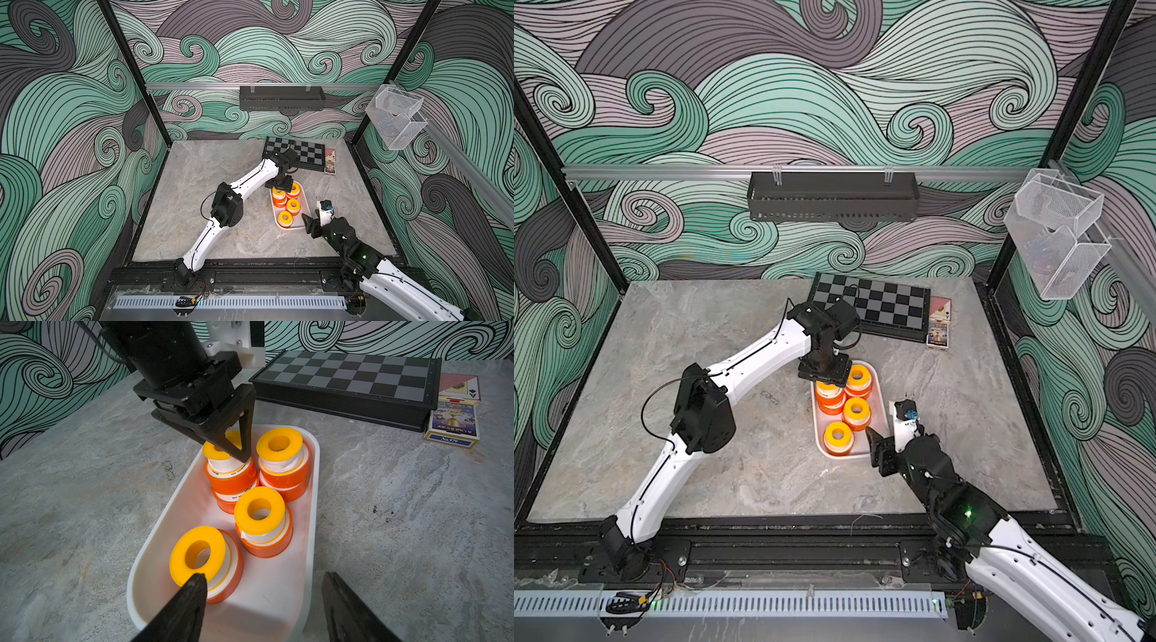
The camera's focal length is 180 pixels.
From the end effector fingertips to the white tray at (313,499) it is 105mm.
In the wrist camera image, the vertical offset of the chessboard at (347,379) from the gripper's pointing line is 95mm up.
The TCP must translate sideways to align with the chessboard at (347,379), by 170mm right.
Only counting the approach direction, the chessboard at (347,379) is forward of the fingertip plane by 350mm.
